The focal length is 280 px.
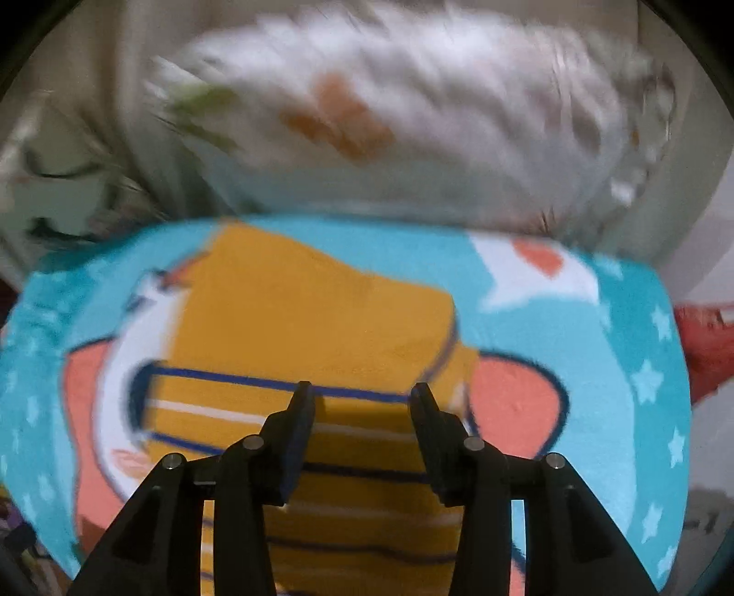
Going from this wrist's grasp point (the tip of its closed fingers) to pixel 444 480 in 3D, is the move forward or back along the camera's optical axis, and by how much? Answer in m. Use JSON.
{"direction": "back", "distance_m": 0.062}

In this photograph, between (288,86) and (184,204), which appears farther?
(184,204)

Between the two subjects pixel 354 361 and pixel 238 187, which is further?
pixel 238 187

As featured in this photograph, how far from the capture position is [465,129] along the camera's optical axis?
0.161 m

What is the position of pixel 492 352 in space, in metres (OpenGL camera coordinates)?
(0.099, -0.028, -0.198)

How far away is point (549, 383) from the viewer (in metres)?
0.181

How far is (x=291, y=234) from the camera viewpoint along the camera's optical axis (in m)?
0.260

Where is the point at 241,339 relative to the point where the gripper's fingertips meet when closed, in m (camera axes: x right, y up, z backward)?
(-0.070, 0.023, -0.020)

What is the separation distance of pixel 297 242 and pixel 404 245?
3.80 inches

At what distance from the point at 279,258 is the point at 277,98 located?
0.124 metres

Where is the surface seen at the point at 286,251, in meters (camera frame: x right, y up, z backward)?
(-0.057, 0.048, -0.201)

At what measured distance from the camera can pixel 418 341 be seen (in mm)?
165

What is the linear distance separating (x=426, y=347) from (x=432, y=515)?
0.313ft

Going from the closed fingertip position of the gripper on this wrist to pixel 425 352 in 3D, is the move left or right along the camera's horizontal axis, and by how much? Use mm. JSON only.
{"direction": "right", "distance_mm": 36}

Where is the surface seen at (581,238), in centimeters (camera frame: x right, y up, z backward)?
(27.1, 9.5, -26.1)

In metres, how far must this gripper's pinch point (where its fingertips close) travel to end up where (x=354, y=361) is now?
0.023

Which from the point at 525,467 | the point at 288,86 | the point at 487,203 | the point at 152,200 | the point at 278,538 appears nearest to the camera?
the point at 525,467

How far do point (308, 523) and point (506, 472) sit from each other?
0.090m

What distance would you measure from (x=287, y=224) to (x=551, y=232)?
11.25 inches

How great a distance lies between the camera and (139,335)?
0.207 m

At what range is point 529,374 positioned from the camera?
0.187 m

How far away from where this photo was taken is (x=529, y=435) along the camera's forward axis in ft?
0.542

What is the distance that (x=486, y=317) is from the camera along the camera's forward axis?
0.698ft

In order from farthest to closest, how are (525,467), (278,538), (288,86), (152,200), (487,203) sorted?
1. (152,200)
2. (487,203)
3. (288,86)
4. (278,538)
5. (525,467)

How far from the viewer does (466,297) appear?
222 mm

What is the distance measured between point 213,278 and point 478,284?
0.689ft
